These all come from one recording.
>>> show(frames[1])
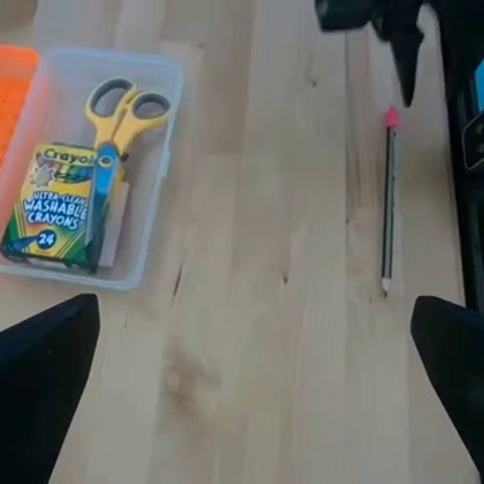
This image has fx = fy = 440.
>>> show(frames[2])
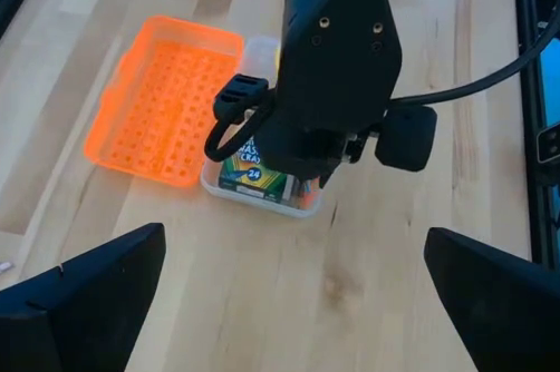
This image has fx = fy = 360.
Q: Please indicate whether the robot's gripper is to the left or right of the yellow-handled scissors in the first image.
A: right
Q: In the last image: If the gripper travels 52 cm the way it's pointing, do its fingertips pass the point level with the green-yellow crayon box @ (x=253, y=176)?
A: yes
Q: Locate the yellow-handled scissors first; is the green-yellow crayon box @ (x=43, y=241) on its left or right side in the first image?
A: left
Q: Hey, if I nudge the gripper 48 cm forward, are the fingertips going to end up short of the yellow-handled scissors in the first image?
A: no
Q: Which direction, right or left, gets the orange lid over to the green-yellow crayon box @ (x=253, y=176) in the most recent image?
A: right
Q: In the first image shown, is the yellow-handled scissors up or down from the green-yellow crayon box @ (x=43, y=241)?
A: up
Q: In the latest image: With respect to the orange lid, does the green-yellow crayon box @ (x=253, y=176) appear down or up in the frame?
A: down
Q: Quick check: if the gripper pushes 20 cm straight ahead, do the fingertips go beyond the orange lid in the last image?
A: no
